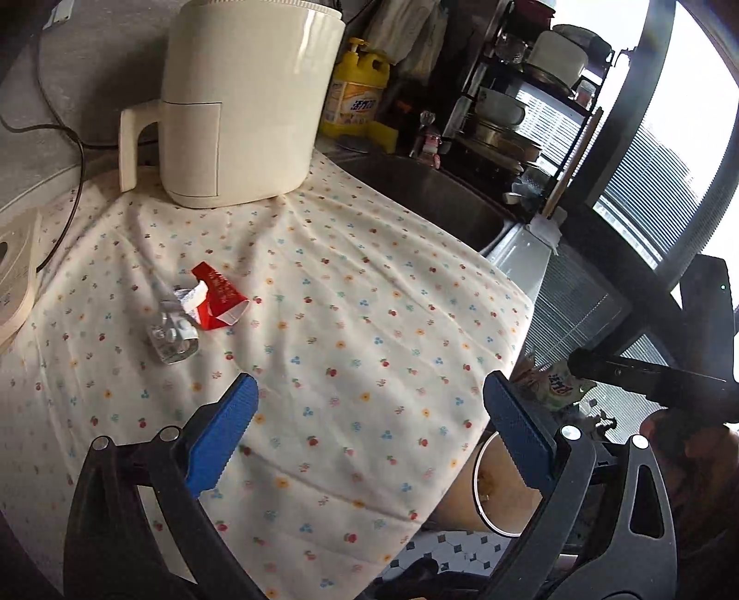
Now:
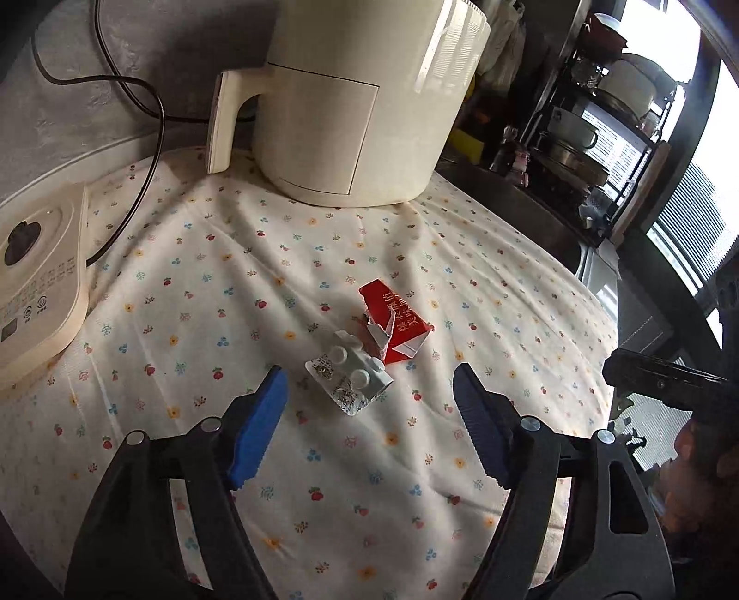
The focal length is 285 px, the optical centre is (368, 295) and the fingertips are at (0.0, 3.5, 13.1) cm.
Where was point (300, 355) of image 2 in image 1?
[149, 322]
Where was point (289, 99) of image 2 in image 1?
[166, 125]
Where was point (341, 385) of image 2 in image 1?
[167, 342]
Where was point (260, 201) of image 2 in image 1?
[153, 210]
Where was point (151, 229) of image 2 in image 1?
[79, 240]
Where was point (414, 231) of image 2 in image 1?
[274, 219]
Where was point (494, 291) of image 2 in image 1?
[348, 267]
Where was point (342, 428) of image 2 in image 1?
[164, 374]
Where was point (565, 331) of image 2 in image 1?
[439, 304]
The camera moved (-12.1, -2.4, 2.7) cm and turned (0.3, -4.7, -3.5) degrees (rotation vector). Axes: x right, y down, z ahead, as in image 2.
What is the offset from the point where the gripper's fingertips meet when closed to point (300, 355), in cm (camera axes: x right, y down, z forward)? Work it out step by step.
In image 1: (149, 322)
Lens distortion: too large to triangulate
Depth by eye ~ 16.7 cm
Right of the camera ~ -4.1 cm
Down from the camera ~ 3.7 cm
From the fingertips = (right, down, depth) - fingertips = (-4.1, 3.7, 16.7) - (0.0, 3.5, 13.1) = (-4.1, 0.2, 3.6) cm
Between the fingers? no
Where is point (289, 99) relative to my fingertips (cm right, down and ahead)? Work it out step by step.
In image 1: (166, 125)
Lens distortion: too large to triangulate
Depth by eye ~ 19.8 cm
Right of the camera ~ -6.9 cm
Down from the camera ~ -17.1 cm
From the fingertips = (right, down, depth) - fingertips = (-6.9, -17.1, 19.8) - (0.0, 3.5, 13.1) = (-6.9, -20.6, 6.7) cm
Between the fingers? no
